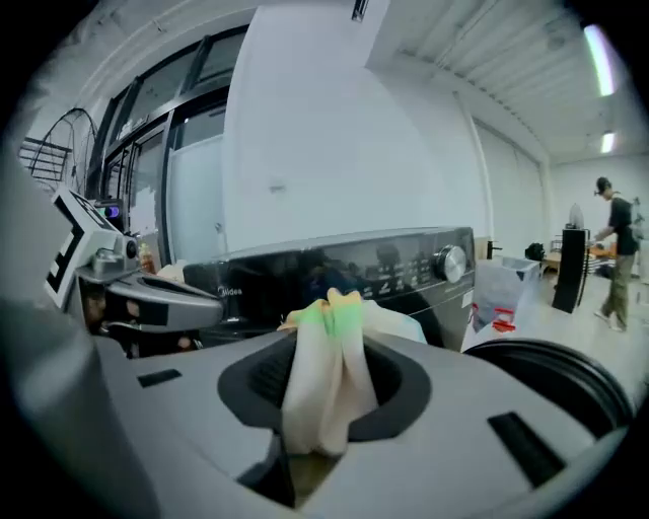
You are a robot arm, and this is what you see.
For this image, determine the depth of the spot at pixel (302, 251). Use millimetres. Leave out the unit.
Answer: 217
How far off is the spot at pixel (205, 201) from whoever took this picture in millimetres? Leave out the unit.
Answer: 1166
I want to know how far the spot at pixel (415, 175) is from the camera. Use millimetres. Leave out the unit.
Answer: 1009
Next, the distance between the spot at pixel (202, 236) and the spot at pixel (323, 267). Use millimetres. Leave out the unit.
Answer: 1521
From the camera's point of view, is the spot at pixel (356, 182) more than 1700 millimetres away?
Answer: No
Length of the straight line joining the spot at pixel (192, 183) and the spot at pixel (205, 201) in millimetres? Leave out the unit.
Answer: 270
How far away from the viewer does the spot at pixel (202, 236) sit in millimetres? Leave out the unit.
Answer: 1193
